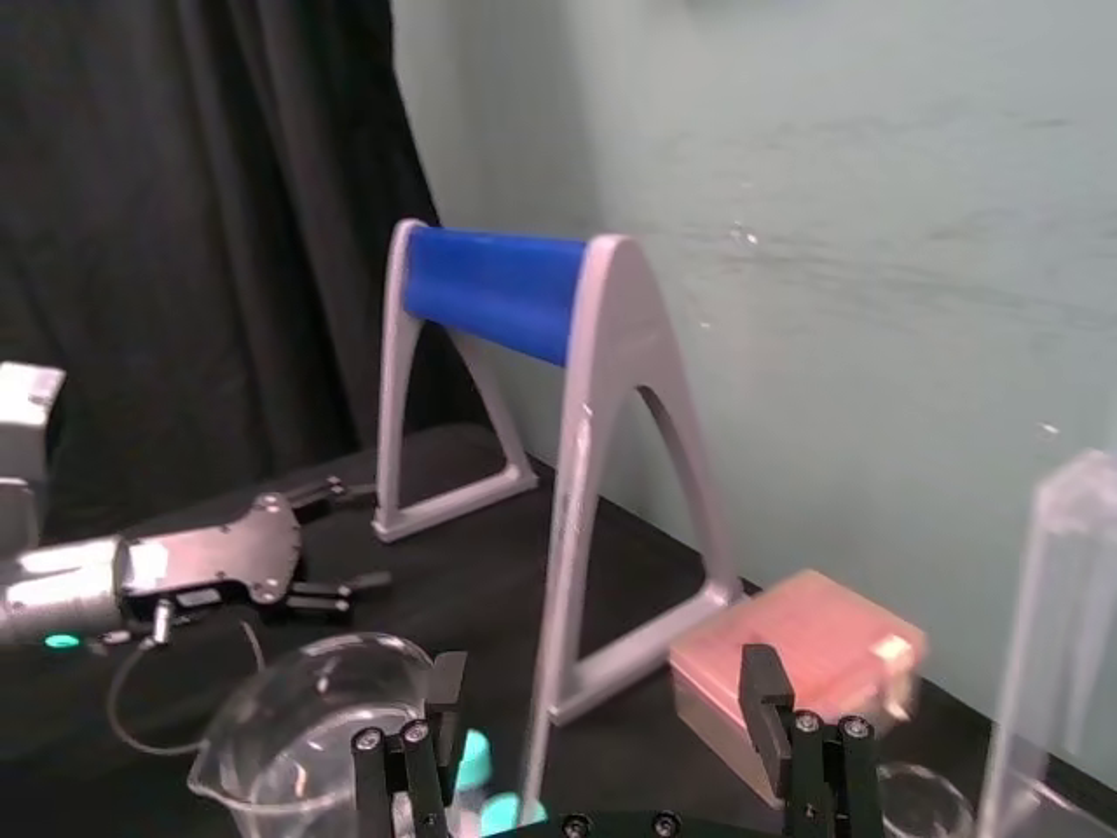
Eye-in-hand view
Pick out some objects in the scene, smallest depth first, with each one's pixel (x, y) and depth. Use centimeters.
- clear plastic container: [1063, 646]; 27.3 cm
- clear plastic container: [917, 802]; 29.8 cm
- glass beaker: [276, 755]; 29.9 cm
- white and blue stand: [594, 309]; 34.7 cm
- pink plastic box: [843, 653]; 36.5 cm
- black curtain: [201, 201]; 104.4 cm

